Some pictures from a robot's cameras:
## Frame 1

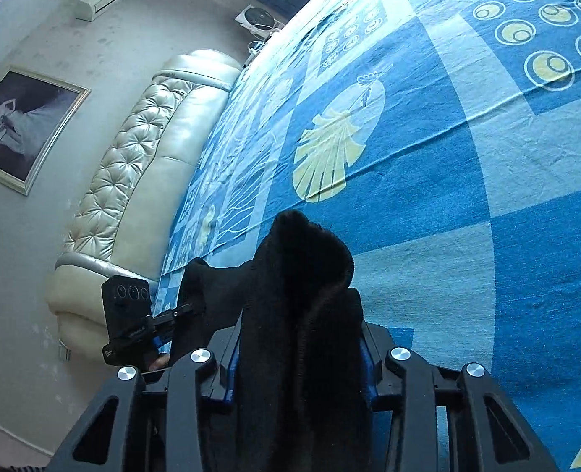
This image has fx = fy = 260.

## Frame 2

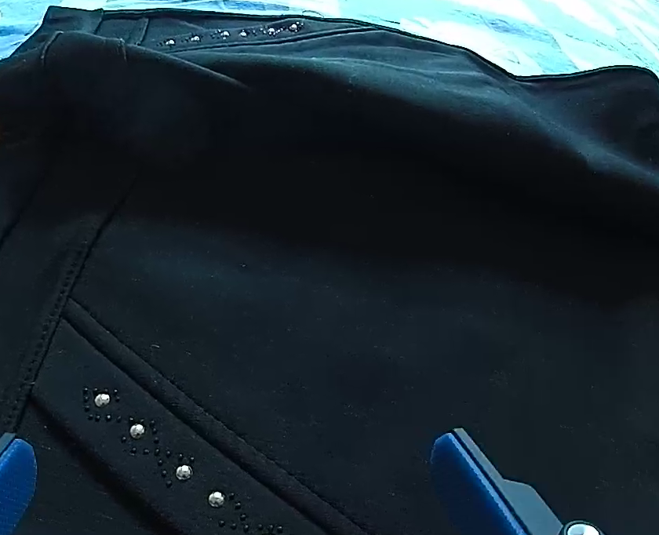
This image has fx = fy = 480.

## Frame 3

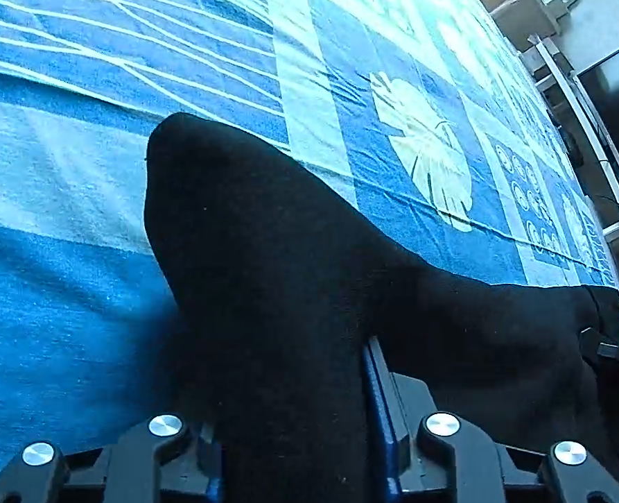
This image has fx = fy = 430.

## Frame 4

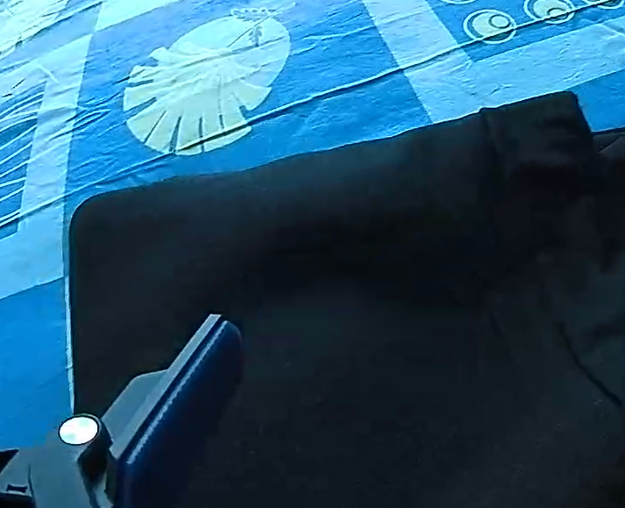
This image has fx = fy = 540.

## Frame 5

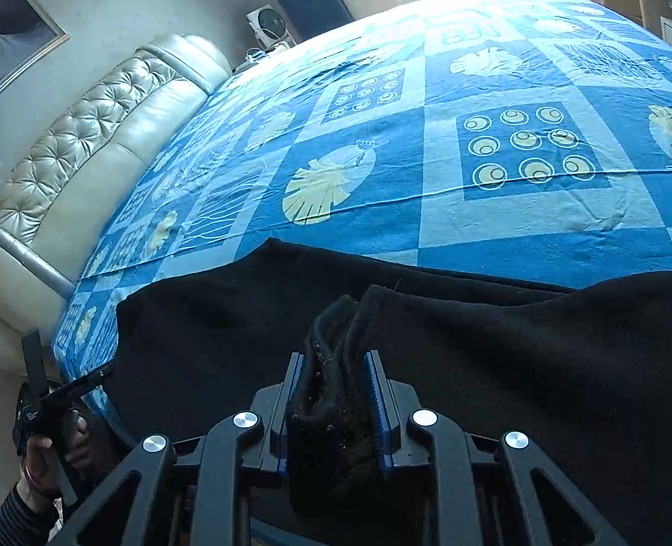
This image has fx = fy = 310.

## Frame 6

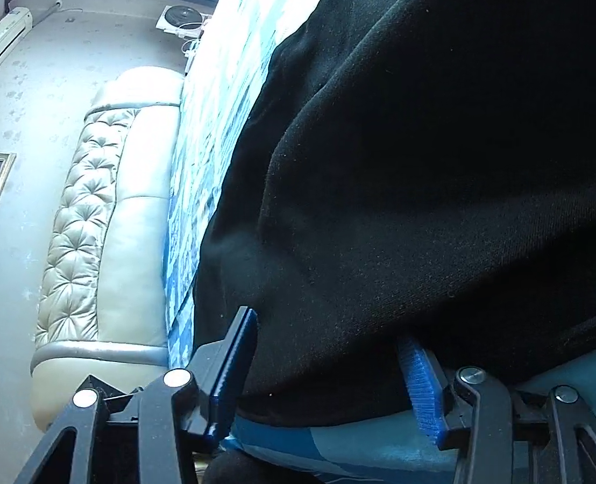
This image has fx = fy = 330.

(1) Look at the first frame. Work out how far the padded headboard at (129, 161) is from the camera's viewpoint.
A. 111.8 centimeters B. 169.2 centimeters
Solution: A. 111.8 centimeters
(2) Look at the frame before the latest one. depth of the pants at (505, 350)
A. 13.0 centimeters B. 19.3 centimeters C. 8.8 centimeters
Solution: A. 13.0 centimeters
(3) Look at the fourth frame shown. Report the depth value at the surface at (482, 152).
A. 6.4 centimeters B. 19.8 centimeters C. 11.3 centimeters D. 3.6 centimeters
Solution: B. 19.8 centimeters
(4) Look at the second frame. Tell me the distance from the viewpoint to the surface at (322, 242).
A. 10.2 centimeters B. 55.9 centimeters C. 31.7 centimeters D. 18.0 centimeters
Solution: D. 18.0 centimeters
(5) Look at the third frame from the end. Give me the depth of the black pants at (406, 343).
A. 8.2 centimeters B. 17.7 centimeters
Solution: B. 17.7 centimeters
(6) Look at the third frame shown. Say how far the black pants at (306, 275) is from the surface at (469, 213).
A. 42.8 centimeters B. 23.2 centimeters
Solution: B. 23.2 centimeters
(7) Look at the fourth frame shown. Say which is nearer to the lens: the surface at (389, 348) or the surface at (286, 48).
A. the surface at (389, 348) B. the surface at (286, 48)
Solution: A. the surface at (389, 348)
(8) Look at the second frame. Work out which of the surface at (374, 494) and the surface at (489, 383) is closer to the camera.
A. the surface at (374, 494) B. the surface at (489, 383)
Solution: A. the surface at (374, 494)
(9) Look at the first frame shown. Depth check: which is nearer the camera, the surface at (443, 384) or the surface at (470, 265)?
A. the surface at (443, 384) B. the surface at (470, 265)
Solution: A. the surface at (443, 384)
